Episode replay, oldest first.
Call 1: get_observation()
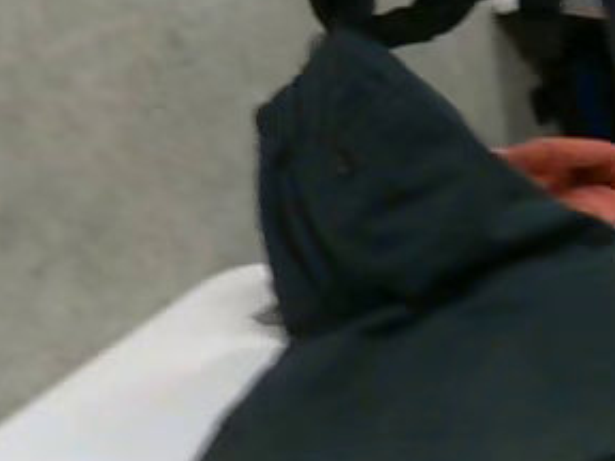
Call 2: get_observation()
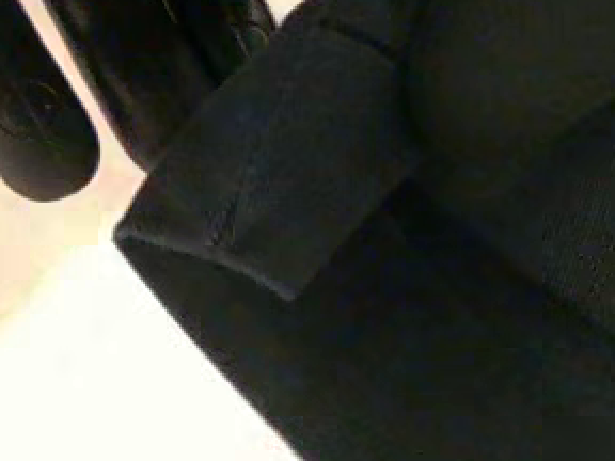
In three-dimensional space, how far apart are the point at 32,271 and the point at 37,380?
86 mm
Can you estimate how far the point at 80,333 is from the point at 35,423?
81 mm
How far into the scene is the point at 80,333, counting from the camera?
662 mm
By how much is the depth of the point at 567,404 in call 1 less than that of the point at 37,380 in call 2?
206 mm
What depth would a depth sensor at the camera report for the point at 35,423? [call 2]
609 mm
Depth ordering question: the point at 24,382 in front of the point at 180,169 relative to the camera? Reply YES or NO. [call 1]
YES
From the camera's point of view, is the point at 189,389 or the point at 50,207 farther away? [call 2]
the point at 50,207
